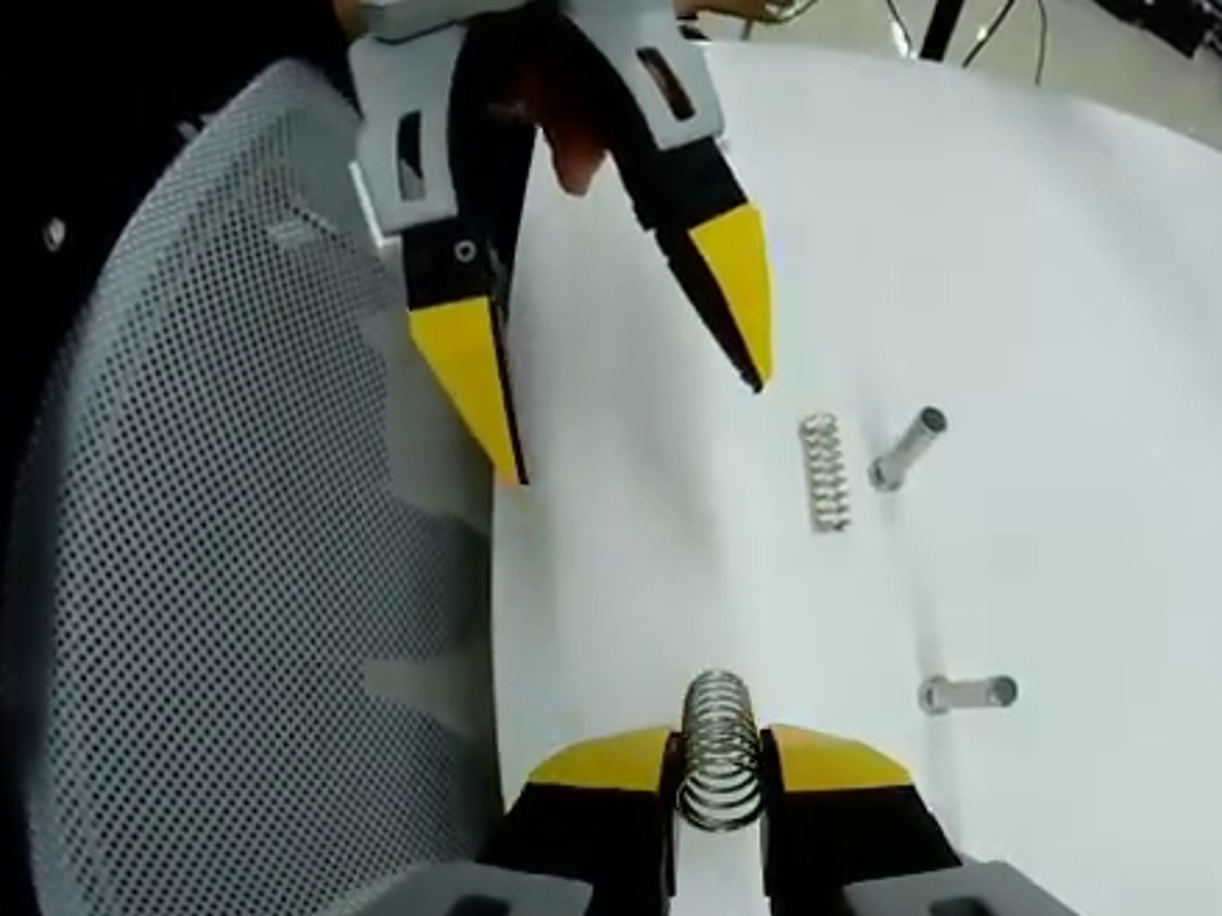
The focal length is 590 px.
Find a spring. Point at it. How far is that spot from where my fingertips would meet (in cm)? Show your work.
Where the fingertips would meet: pixel (716, 746), depth ≈ 12.5 cm
Spring: pixel (822, 444), depth ≈ 26.4 cm
Ahead = object depth - fingertip depth = 26.4 - 12.5 = 13.9 cm
Right of the fingertips ≈ 5.2 cm
Down from the fingertips ≈ -7.7 cm
Straight-line distance = sqrt(ahead^2 + right^2 + down^2) = sqrt(13.9^2 + 5.2^2 + (-7.7)^2) = 16.7 cm
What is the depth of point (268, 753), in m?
0.15
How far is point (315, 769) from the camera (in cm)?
16.6
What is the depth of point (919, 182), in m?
0.35
